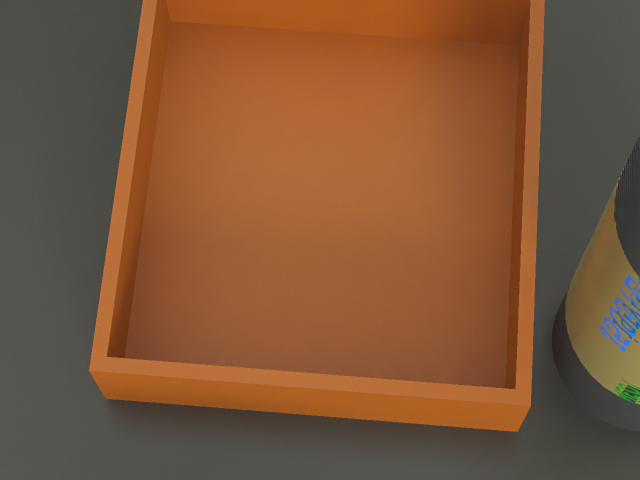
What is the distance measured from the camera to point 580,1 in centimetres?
68.5

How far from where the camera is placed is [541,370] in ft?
2.039

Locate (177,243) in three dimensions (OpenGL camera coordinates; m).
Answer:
(-0.063, -0.002, -0.640)

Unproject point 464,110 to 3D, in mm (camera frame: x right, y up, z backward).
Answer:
(66, 59, -662)

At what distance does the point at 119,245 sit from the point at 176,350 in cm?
5.7

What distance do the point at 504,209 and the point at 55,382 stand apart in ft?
0.689

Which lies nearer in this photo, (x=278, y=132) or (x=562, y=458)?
(x=562, y=458)

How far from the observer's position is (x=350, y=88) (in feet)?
2.186

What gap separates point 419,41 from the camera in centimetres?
67.4

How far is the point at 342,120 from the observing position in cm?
66.1

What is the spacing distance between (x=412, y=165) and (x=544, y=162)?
0.197 feet

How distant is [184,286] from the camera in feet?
2.077

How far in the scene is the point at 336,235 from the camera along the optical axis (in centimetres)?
64.1

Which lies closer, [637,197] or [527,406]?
[637,197]

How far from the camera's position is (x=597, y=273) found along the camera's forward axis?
519 millimetres

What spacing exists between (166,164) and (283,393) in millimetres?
130

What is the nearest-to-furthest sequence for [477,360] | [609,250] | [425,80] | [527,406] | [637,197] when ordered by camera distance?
[637,197], [609,250], [527,406], [477,360], [425,80]

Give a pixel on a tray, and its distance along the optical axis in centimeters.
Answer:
(328, 210), 64.5 centimeters
